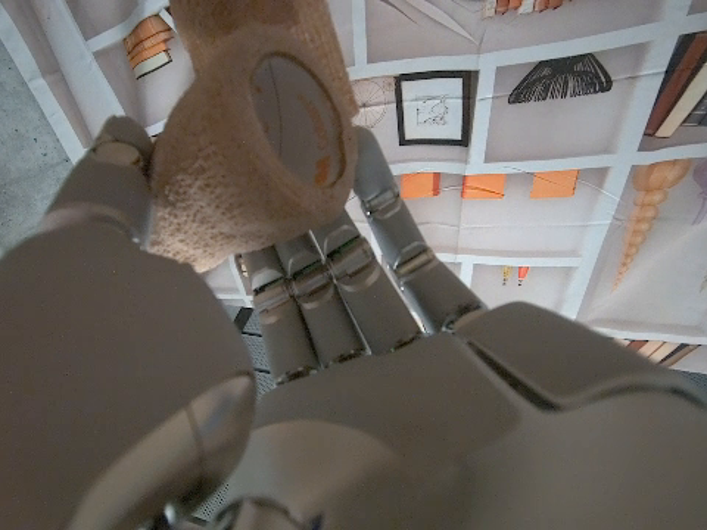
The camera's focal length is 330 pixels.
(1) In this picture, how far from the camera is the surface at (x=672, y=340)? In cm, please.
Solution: 67.4
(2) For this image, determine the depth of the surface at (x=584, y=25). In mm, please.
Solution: 454
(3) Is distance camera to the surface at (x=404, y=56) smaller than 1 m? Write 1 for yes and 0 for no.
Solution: 1
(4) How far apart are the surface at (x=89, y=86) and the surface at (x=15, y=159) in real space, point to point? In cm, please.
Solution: 26.3
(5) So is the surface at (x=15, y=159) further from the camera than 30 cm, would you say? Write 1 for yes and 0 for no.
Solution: 1
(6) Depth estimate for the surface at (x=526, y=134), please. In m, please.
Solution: 0.526
